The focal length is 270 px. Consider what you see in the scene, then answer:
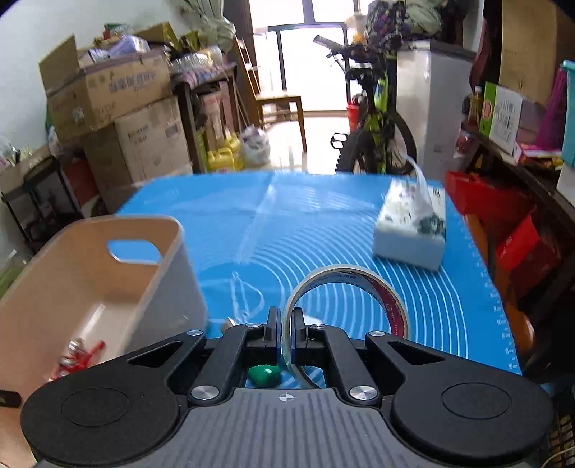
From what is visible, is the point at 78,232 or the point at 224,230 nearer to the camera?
the point at 78,232

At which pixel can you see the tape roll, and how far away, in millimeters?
[345,292], 296 millimeters

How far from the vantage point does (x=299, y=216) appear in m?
0.422

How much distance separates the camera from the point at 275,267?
13.30 inches

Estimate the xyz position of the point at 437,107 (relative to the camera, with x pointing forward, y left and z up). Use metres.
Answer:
(1.008, -0.727, 0.699)

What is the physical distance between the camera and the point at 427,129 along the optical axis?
1.100 m

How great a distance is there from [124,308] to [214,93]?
5.009ft

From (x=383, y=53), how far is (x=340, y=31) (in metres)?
1.826

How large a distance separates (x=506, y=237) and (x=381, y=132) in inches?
22.79

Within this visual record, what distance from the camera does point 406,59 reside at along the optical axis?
3.888ft

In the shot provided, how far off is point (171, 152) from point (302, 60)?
88.75 inches

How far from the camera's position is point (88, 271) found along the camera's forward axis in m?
0.278

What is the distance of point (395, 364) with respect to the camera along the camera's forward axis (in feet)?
0.218

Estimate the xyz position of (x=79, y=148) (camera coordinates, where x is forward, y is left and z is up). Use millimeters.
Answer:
(801, 861, 433)

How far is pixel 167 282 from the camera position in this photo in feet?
0.595

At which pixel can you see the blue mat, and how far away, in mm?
(323, 223), 400 mm

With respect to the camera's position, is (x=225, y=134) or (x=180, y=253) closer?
(x=180, y=253)

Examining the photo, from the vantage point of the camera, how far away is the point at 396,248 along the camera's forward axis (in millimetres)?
308

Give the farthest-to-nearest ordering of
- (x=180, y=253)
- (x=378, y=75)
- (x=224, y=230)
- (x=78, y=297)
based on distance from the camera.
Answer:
1. (x=378, y=75)
2. (x=224, y=230)
3. (x=78, y=297)
4. (x=180, y=253)
